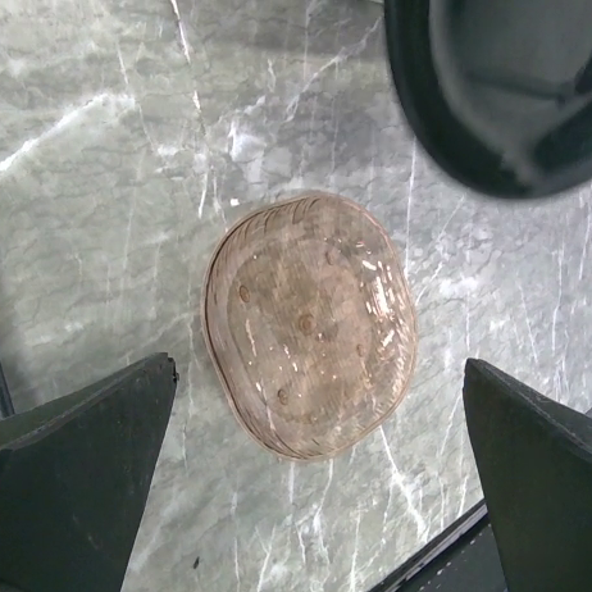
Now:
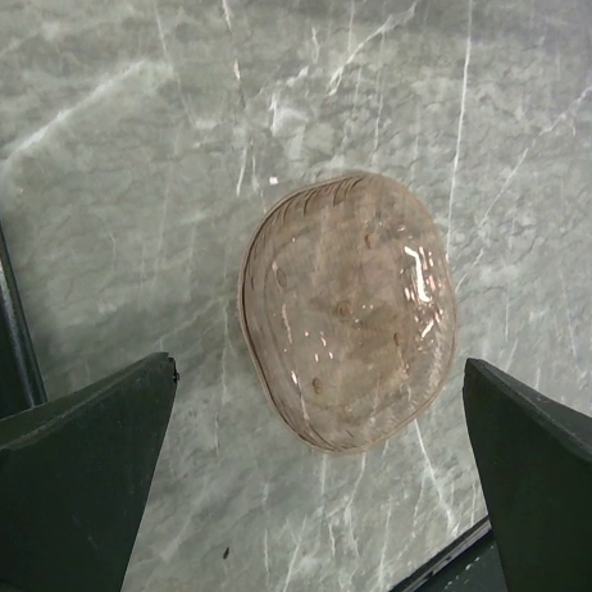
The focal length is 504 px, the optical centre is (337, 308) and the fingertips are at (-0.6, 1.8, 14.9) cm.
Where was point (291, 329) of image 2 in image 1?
[255, 342]
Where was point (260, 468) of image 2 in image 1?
[228, 478]
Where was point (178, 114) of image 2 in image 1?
[141, 142]
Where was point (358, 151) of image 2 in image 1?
[316, 173]
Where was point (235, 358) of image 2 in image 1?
[200, 371]
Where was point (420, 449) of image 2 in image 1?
[387, 456]
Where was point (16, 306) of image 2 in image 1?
out of view
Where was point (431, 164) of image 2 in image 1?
[387, 184]
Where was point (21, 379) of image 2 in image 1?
out of view
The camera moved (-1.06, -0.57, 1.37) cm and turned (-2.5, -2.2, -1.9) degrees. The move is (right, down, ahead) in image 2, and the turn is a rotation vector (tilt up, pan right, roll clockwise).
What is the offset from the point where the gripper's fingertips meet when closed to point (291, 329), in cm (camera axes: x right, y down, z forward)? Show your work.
Same point in image 1: (255, 342)
Lens distortion: small
Without the rotation = (255, 342) rotated by (2.5, 2.2, 1.9) degrees = (274, 317)
Disparity in x = 274 - 291 = -17 px
Pixels from centre = 274 - 337 = -63 px
Depth = (focal length · move right - pixels from centre · move ahead) / disparity = (504 · (-1.06) - (-63) · 1.37) / (-17) = (-534.24 - (-86.31)) / (-17) = -447.93 / (-17) = 26.3 cm
Right of the camera = (x - centre x) · depth / focal length = (291 - 337) · 26.3 / 504 = -2.4 cm
Down from the camera = (y - centre y) · depth / focal length = (329 - 308) · 26.3 / 504 = 1.1 cm
Offset = (right, down, depth) - fingertips = (-2.4, 1.1, 26.3) - (-0.6, 1.8, 14.9) = (-1.8, -0.7, 11.4) cm
Between the fingers? no
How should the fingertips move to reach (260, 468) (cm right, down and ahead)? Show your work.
Same point in image 1: (228, 478)
Lens distortion: small
Without the rotation = (228, 478) rotated by (2.5, 2.2, 1.9) degrees = (244, 449)
Disparity in y = 449 - 468 = -19 px
Pixels from centre = 449 - 308 = 141 px
Depth = (focal length · move down - pixels from centre · move ahead) / disparity = (504 · (-0.57) - 141 · 1.37) / (-19) = (-287.28 - 193.17) / (-19) = -480.45 / (-19) = 25.3 cm
Right of the camera = (x - centre x) · depth / focal length = (260 - 337) · 25.3 / 504 = -3.9 cm
Down from the camera = (y - centre y) · depth / focal length = (468 - 308) · 25.3 / 504 = 8.0 cm
Offset = (right, down, depth) - fingertips = (-3.9, 8.0, 25.3) - (-0.6, 1.8, 14.9) = (-3.3, 6.2, 10.4) cm
Between the fingers? no
